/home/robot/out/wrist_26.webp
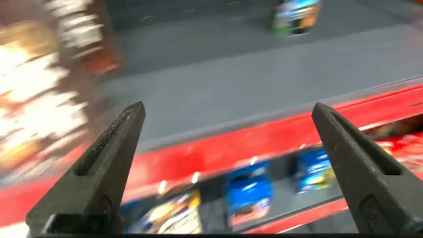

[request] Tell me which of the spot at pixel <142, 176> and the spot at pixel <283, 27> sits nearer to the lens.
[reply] The spot at pixel <142, 176>.
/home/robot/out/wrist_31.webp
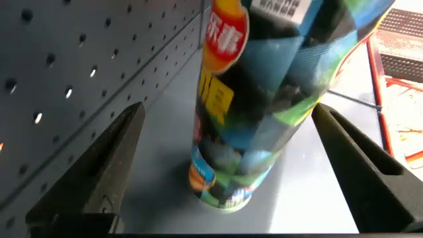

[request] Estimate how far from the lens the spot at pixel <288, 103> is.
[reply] 90 millimeters.
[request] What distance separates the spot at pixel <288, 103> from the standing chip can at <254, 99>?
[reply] 14 millimeters.
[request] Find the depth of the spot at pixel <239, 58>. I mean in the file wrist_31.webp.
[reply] 85 millimeters.
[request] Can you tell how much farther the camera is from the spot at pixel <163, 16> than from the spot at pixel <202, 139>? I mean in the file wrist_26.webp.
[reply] 165 millimeters.
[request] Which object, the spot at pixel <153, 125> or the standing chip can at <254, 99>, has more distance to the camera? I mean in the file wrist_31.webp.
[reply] The spot at pixel <153, 125>.
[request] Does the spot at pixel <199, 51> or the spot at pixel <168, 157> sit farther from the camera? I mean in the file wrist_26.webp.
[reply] The spot at pixel <199, 51>.
